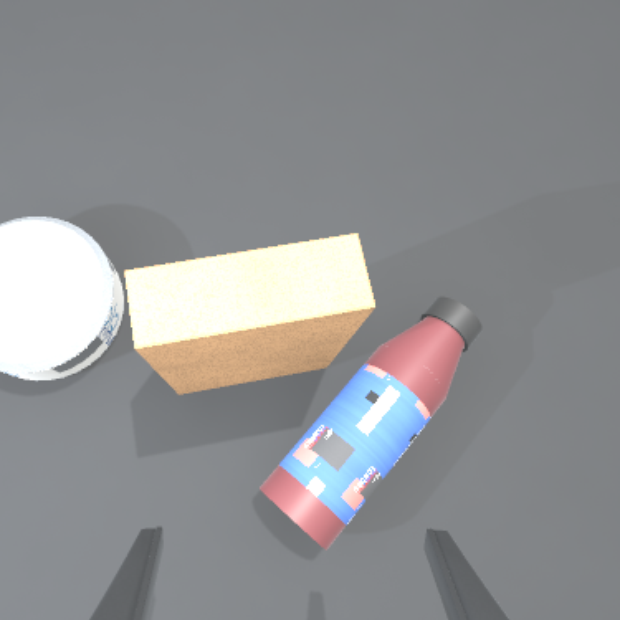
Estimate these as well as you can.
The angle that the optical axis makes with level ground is 73 deg.
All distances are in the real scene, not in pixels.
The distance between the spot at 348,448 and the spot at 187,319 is 0.12 metres.
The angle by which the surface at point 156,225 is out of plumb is 90 deg.
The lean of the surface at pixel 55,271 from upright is 90 deg.
